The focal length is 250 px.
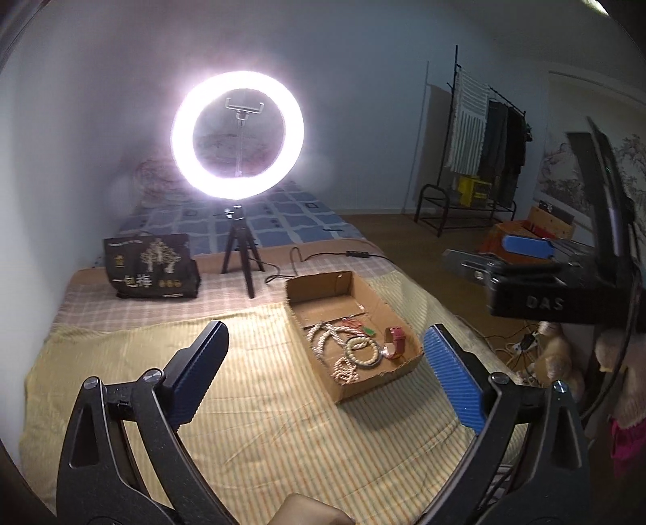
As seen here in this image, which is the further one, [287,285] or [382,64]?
[382,64]

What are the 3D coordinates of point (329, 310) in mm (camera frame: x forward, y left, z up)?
(513, -12, -116)

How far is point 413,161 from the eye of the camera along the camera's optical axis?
2.13 meters

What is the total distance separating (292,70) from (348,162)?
2.850 feet

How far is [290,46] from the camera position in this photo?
1277 mm

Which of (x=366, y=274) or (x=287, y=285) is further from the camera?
(x=366, y=274)

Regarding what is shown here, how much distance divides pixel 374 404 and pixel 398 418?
0.149 ft

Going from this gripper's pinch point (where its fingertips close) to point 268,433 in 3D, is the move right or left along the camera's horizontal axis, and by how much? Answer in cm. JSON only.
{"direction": "left", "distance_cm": 7.6}

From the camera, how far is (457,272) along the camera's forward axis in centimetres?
15.0

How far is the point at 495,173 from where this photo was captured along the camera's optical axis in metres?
1.90

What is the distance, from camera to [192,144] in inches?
15.00

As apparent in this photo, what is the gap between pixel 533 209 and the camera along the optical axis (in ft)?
4.58

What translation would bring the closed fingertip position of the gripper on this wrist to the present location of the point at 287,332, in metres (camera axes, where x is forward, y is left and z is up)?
(0.325, 0.068, -0.112)

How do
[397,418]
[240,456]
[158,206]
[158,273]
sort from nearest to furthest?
[240,456] → [397,418] → [158,273] → [158,206]

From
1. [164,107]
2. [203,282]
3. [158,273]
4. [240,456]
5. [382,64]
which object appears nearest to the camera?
[240,456]

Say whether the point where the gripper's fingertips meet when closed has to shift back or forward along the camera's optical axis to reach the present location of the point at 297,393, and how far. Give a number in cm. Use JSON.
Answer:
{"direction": "forward", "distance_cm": 20.8}

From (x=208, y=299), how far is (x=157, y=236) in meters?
0.18

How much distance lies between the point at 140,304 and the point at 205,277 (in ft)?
0.61

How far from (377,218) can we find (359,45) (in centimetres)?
150.5

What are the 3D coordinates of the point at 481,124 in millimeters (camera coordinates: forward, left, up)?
(1706, -1447, 1188)

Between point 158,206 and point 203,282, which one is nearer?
point 203,282

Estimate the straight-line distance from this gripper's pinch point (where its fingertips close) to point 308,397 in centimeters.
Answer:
27.6

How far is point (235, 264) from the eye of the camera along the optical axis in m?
0.65

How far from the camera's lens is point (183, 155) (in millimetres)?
375

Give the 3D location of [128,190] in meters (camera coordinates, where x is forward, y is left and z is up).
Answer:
(0.909, 0.952, 0.315)

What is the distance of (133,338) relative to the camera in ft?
1.18

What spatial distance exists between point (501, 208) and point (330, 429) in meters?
3.22
